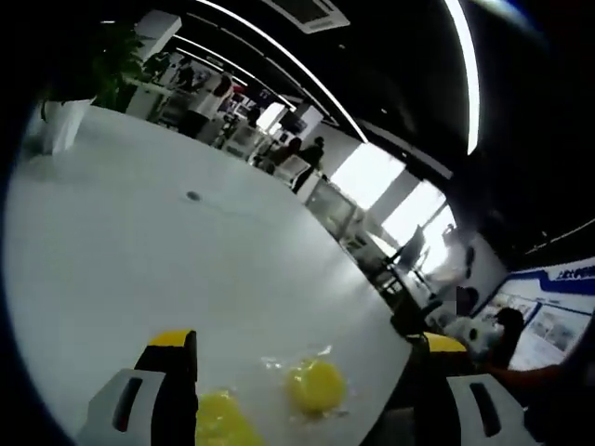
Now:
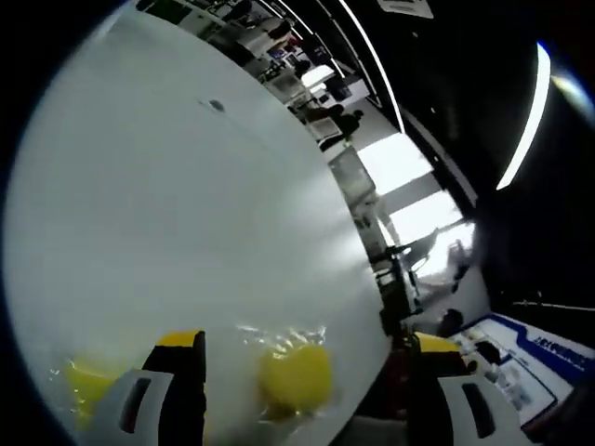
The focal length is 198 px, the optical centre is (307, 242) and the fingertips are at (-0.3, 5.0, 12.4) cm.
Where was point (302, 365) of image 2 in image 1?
[315, 379]
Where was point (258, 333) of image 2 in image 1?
[277, 361]
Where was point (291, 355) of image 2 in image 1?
[305, 372]
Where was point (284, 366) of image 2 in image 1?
[302, 382]
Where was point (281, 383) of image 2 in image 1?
[303, 396]
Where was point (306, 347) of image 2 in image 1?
[315, 363]
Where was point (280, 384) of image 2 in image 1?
[302, 397]
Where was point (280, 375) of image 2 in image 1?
[301, 390]
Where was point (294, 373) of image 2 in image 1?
[310, 386]
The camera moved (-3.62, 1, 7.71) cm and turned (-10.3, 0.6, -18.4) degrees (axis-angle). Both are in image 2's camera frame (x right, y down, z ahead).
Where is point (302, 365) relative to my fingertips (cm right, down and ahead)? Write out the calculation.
In image 1: (315, 379)
Lens distortion: too large to triangulate
Estimated depth ~ 16.1 cm
Right of the camera ~ -0.5 cm
Down from the camera ~ 11.6 cm
From the fingertips = (right, down, depth) - fingertips = (-0.5, 11.6, 16.1) - (-0.3, 5.0, 12.4) = (-0.2, 6.6, 3.7) cm
Between the fingers? no
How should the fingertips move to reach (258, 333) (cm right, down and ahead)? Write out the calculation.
In image 1: (277, 361)
Lens distortion: too large to triangulate
Estimated depth ~ 18.4 cm
Right of the camera ~ -5.0 cm
Down from the camera ~ 9.3 cm
From the fingertips = (right, down, depth) - fingertips = (-5.0, 9.3, 18.4) - (-0.3, 5.0, 12.4) = (-4.7, 4.3, 6.0) cm
Between the fingers? no
